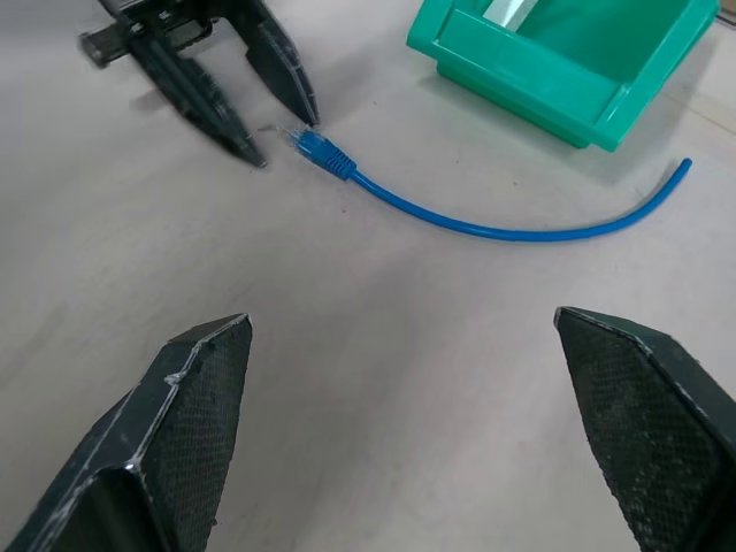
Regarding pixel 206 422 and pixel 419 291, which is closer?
pixel 206 422

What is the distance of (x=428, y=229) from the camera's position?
7.88 inches

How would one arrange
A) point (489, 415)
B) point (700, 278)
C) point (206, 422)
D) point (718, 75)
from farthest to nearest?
point (718, 75) → point (700, 278) → point (489, 415) → point (206, 422)

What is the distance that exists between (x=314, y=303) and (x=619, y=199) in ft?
0.521

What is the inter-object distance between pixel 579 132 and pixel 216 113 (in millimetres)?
176

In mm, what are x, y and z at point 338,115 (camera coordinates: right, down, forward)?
(-12, -82, 231)

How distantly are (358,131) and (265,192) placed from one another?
0.060 m

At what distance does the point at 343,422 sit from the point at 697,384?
0.361 ft

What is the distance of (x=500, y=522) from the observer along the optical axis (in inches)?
5.59

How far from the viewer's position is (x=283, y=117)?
8.89 inches

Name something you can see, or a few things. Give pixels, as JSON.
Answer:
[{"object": "cable", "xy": [496, 232]}]

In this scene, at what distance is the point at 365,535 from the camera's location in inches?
5.42

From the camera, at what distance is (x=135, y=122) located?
0.214m

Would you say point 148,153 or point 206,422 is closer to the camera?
point 206,422

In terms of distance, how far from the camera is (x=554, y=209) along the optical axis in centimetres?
21.3

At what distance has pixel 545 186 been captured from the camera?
22.0cm

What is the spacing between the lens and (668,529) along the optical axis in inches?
2.51

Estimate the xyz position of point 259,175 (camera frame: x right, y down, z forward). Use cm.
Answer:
(-4.7, -4.6, 20.6)
